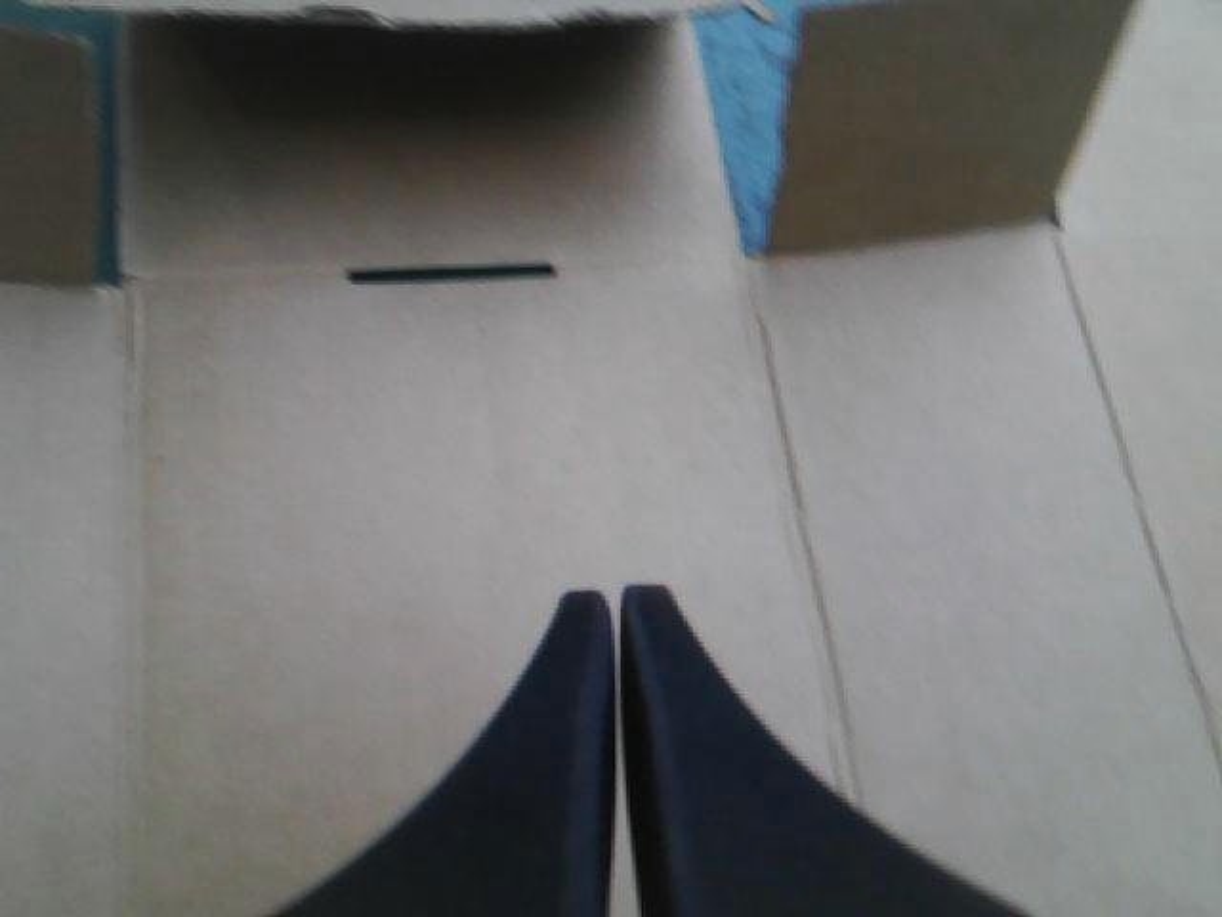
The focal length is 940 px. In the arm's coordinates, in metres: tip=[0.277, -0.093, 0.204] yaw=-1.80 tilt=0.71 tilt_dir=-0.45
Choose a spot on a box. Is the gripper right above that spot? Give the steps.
Box: pixel (440, 459)
Where the gripper would land: (520, 698)
Offset right in the image ≈ -0.022 m
Offset up in the image ≈ 0.065 m
Image right, in the arm's axes = (cos(yaw), sin(yaw)) = (cos(-1.80), sin(-1.80)) = (-0.227, -0.974)
Image up, in the arm's axes = (-sin(yaw), cos(yaw)) = (0.974, -0.227)
Move = offset right × image right + offset up × image up = -0.022 × (-0.227, -0.974) + 0.065 × (0.974, -0.227) = (0.068, 0.007) m
Goal = tip + move = (0.277, -0.093) + (0.068, 0.007) = (0.345, -0.086) m
Distance to move = √(0.068² + 0.007²) = 0.068 m
Lined up (within 0.02 m)? 0.068 ≥ 0.02, so no
